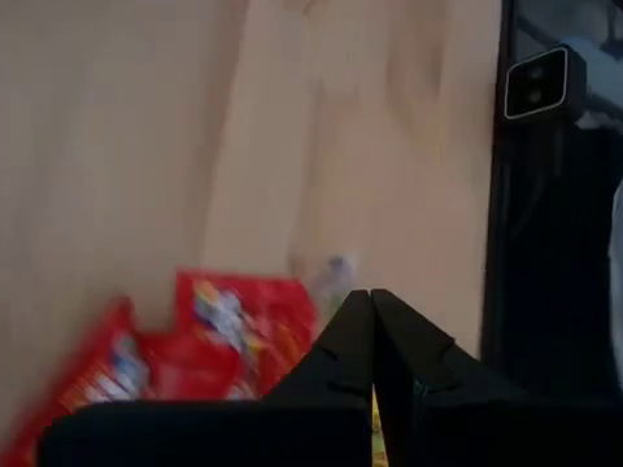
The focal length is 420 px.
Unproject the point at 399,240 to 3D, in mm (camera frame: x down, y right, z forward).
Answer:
(4, 54, 256)

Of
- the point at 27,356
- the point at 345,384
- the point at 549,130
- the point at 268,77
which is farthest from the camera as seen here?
the point at 549,130

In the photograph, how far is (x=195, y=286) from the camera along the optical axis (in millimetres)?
193

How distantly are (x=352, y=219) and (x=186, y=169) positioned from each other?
95 millimetres

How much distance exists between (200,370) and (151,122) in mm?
111

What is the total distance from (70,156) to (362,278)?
15.5cm

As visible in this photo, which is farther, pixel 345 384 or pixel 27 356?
pixel 27 356

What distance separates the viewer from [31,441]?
15.4cm

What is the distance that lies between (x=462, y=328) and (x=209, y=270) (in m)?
0.172

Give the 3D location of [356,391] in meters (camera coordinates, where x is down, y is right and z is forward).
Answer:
(0.022, 0.006, 0.059)

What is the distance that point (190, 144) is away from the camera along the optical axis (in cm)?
20.0

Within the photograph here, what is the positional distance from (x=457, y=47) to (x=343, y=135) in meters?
0.127

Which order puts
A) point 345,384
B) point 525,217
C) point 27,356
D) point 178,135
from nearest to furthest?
point 345,384 → point 27,356 → point 178,135 → point 525,217

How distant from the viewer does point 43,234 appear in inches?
6.65

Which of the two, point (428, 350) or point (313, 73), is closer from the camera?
point (428, 350)

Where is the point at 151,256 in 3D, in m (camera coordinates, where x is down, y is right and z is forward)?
(0.010, -0.070, 0.187)

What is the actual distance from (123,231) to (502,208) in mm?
249

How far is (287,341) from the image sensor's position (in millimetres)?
201

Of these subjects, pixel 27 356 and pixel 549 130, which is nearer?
pixel 27 356

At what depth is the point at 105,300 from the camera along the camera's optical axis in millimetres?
177

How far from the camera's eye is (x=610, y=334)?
51.9 cm

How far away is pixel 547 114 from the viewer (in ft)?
0.914

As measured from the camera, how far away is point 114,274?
0.180m
